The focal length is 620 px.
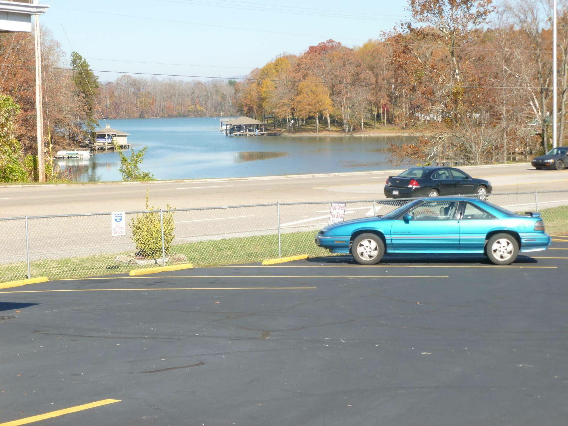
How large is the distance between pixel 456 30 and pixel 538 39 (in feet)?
43.3

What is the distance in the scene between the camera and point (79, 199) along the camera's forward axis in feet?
87.7

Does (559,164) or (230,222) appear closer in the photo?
(230,222)

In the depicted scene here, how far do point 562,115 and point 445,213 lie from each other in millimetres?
50361

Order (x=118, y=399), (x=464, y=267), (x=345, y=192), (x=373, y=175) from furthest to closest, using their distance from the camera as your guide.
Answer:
(x=373, y=175)
(x=345, y=192)
(x=464, y=267)
(x=118, y=399)

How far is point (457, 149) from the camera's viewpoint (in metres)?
55.3

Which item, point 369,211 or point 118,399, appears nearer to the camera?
point 118,399

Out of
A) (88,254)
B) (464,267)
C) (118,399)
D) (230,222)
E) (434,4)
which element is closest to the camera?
(118,399)

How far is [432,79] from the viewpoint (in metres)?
55.5

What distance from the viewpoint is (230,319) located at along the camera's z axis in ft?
30.8

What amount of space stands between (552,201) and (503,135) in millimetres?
32581

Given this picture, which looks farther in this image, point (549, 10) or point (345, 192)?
point (549, 10)

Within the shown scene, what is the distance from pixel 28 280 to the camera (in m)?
13.1

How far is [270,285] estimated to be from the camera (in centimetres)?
1206

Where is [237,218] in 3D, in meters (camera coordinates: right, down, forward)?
(-1.67, 0.18, 22.34)

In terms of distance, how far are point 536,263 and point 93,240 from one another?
12268mm

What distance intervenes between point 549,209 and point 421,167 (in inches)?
204

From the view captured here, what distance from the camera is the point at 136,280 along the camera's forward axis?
521 inches

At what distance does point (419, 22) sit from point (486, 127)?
38.8 feet

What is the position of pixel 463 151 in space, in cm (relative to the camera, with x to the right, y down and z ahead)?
(1605, -550, 5572)

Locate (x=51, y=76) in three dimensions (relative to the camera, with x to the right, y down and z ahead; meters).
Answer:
(-23.95, -14.02, 64.19)

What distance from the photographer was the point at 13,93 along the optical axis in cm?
5653

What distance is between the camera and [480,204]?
13.9 m
